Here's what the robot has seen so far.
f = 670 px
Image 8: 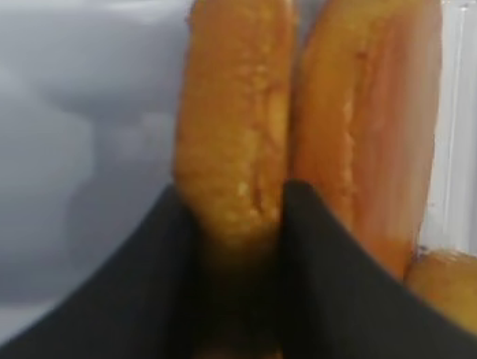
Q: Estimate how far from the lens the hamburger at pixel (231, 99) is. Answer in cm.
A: roughly 10.8 cm
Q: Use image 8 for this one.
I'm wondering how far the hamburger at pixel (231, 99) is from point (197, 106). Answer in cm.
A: roughly 0.6 cm
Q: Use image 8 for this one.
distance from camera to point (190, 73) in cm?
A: roughly 11.2 cm
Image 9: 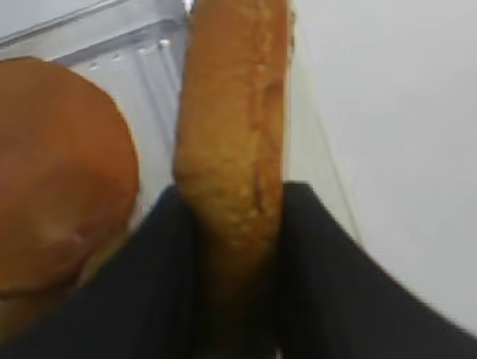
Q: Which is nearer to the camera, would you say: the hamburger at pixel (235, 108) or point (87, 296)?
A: point (87, 296)
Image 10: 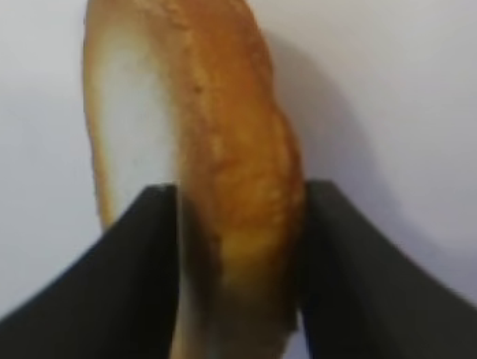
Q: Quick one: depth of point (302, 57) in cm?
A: roughly 17.1 cm
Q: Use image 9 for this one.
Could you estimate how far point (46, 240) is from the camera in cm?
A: roughly 25.5 cm
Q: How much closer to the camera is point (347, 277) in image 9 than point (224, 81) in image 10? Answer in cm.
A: 2.5 cm
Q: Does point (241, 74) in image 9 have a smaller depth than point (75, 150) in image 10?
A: yes
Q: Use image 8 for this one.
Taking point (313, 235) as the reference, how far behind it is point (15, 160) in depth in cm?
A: roughly 12.5 cm
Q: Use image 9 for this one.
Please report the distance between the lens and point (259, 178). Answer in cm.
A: roughly 10.5 cm
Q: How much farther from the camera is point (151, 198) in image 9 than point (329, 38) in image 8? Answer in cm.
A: 16.2 cm
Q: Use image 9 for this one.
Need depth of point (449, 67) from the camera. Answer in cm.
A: roughly 31.6 cm
